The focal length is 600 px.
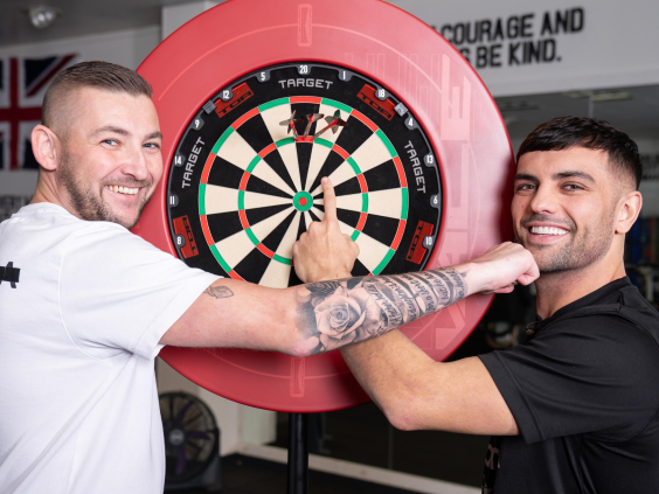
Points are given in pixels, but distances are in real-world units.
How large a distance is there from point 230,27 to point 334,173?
0.34m

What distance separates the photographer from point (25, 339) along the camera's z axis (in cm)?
100

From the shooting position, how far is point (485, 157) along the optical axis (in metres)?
1.12

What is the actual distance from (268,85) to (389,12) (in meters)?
0.26

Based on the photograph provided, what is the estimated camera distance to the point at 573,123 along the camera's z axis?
3.96 feet

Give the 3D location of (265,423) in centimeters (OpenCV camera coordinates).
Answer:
(-45, 126, 430)

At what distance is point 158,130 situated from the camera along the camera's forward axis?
1.13 m

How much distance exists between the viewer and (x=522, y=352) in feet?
3.49

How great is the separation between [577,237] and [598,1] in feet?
8.79

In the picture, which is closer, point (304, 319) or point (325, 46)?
point (304, 319)

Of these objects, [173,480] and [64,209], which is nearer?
[64,209]

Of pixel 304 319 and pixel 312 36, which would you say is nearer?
pixel 304 319

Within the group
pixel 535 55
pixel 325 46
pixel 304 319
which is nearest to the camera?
pixel 304 319

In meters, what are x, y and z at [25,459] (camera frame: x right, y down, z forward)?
(-0.51, 0.36, 1.00)

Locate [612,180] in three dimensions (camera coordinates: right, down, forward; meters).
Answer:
(0.55, -0.13, 1.19)

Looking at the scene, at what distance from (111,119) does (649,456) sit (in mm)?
1130

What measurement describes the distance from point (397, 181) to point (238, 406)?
3.39 meters

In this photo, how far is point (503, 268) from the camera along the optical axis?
106cm

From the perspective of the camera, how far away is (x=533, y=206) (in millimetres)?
1104

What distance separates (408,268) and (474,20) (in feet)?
9.68

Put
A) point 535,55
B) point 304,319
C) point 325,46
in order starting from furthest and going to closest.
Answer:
1. point 535,55
2. point 325,46
3. point 304,319

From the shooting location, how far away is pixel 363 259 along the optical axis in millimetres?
1135

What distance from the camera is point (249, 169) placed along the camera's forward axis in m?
1.16
